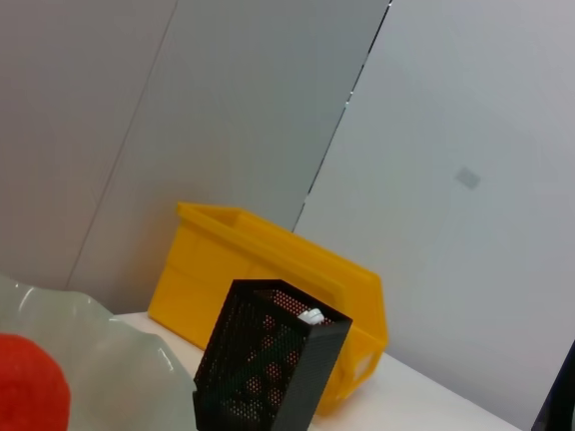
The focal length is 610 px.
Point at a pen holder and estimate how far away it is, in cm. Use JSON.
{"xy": [264, 371], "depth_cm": 41.7}
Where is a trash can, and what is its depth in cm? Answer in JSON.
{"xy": [254, 261], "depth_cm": 54.9}
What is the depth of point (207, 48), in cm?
59.5
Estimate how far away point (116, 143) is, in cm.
54.4
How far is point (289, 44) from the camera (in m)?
0.71
